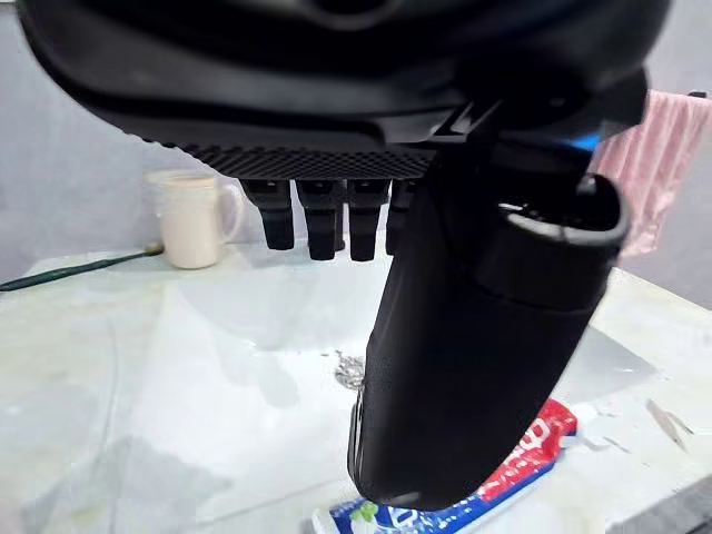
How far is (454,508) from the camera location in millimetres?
196

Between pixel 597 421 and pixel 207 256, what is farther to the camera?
pixel 207 256

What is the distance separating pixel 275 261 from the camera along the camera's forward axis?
527mm

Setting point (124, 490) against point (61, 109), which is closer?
point (124, 490)

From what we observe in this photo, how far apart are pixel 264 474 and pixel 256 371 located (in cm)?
11.5

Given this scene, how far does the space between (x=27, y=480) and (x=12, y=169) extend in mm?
408

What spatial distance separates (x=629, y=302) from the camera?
436 mm

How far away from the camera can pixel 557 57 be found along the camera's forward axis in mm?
44

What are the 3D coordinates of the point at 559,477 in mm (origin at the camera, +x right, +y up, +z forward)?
(124, -133, 229)

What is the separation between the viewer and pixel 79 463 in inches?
9.29

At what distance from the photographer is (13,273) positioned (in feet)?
1.54

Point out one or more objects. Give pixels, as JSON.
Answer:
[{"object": "cream mug", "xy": [193, 218]}, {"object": "green toothbrush", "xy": [68, 274]}]

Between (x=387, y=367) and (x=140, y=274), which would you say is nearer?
(x=387, y=367)

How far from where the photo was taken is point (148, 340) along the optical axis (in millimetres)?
361

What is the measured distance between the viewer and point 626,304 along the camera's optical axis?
1.412ft

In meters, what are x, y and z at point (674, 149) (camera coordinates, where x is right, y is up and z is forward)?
(0.636, 0.279, 0.716)

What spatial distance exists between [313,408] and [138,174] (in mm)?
419

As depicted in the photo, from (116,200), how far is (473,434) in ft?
1.91
